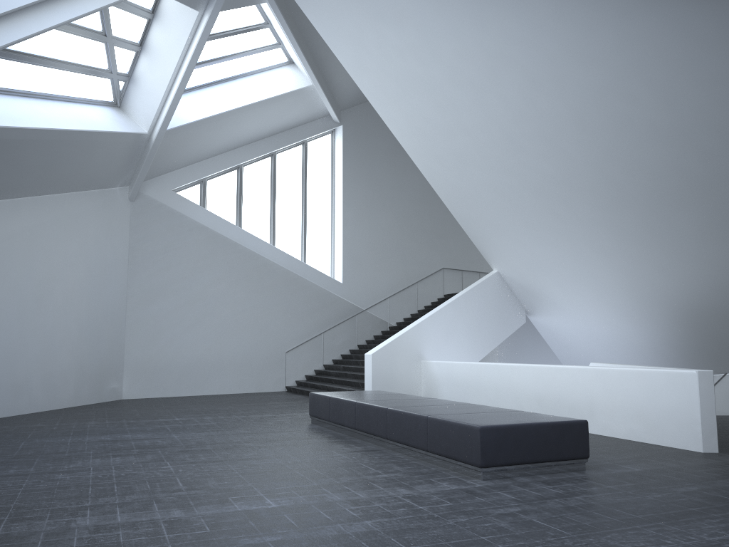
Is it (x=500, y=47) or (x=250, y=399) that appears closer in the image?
(x=500, y=47)

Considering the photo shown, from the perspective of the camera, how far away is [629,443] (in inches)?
366

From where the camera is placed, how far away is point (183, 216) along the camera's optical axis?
749 inches

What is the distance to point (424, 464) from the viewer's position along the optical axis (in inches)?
300

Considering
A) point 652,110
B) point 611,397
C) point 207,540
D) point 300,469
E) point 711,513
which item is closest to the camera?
point 207,540

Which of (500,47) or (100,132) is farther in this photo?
(100,132)

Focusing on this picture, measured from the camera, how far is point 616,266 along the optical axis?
1334cm

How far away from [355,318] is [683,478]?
54.1ft

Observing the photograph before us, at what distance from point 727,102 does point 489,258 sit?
1097 cm

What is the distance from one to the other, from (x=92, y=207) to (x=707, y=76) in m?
14.0

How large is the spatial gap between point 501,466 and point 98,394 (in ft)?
41.6

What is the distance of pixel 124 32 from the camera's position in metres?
14.4

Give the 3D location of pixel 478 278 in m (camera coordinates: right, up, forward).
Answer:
(4.90, -0.23, 27.25)

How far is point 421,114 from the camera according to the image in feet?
46.2

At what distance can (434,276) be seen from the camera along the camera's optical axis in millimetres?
25592

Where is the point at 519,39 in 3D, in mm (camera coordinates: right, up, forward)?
(2362, 3568, 9631)

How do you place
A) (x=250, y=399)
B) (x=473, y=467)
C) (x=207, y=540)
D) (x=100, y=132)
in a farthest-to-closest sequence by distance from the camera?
(x=250, y=399), (x=100, y=132), (x=473, y=467), (x=207, y=540)

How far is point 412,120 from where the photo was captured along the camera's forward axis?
14665mm

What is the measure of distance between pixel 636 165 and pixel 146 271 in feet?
44.2

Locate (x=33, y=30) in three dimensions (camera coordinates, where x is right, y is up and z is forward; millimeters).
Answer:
(-5124, 3756, 9782)

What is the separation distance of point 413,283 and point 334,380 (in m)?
7.31

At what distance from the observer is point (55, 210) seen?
48.5 feet

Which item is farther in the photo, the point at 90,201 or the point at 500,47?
the point at 90,201
